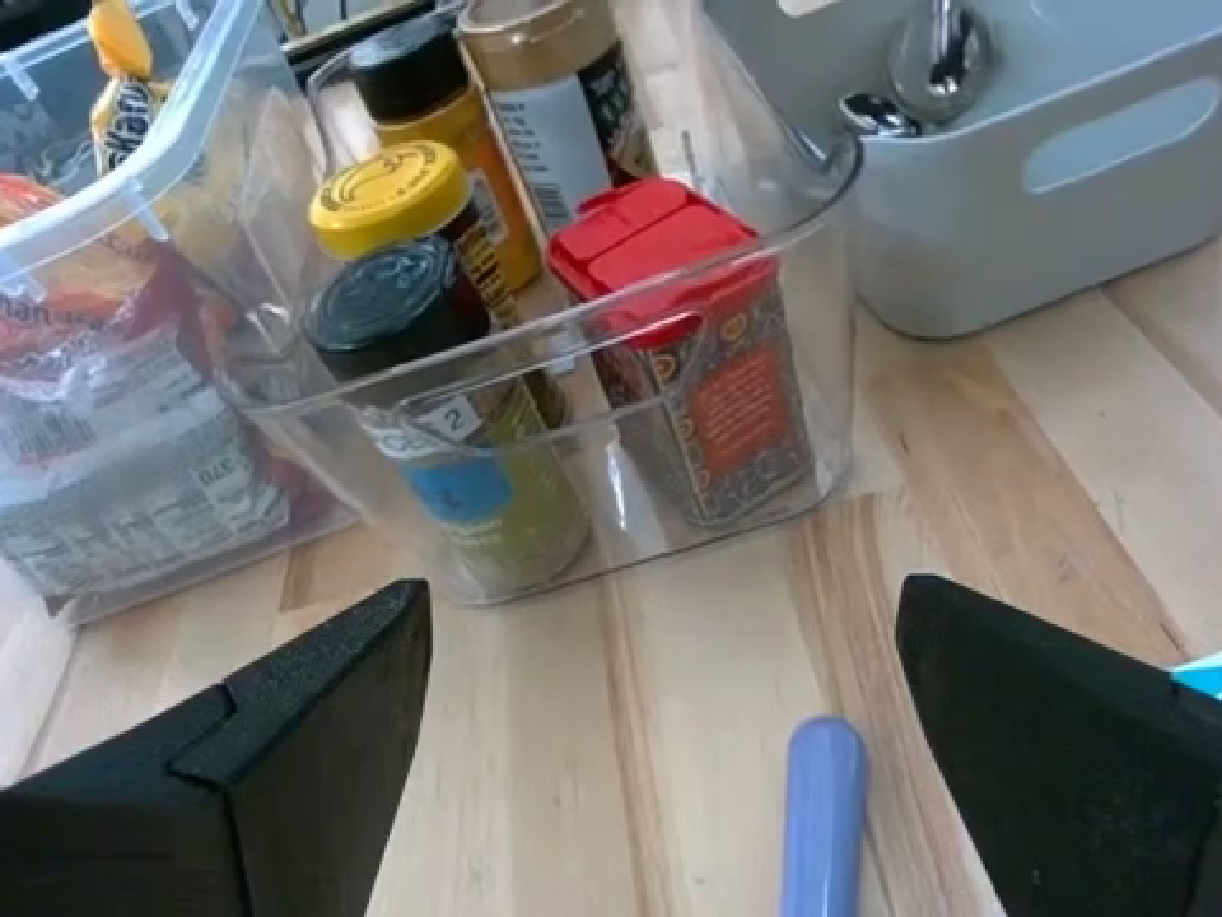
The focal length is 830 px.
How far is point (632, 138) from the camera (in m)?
0.334
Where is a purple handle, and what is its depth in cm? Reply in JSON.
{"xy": [826, 816], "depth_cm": 18.6}
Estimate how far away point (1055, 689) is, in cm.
7.4
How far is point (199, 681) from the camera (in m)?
0.283
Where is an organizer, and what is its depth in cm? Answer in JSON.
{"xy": [619, 480], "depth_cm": 23.7}
